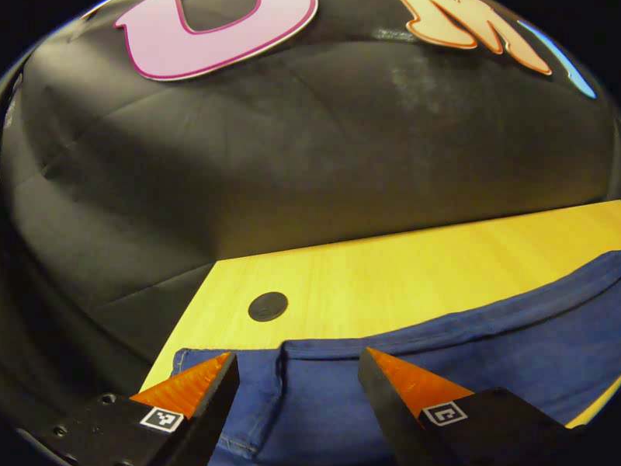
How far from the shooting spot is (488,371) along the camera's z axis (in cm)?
14.3

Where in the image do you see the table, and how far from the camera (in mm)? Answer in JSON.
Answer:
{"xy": [420, 266], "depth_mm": 310}

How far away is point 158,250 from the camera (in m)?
0.390

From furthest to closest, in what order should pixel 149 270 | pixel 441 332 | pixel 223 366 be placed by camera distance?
pixel 149 270 → pixel 441 332 → pixel 223 366

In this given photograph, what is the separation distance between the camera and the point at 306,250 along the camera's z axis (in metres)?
0.409

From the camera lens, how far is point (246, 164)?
0.326 meters

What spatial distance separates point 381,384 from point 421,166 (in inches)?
12.65

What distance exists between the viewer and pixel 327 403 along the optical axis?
0.159m

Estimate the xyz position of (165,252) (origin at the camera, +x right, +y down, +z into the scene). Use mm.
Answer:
(-263, 34, 396)

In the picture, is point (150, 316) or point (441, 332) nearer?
point (441, 332)

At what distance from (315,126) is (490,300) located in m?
0.322

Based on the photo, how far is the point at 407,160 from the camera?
0.319 m

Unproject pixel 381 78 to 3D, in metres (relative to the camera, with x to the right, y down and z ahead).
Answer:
(0.092, -0.222, 0.246)

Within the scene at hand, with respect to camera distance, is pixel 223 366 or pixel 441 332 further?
pixel 441 332

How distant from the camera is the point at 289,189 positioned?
354 mm

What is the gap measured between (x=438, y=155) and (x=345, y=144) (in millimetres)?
138

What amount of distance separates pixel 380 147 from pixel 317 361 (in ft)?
0.984

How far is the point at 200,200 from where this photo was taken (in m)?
0.358
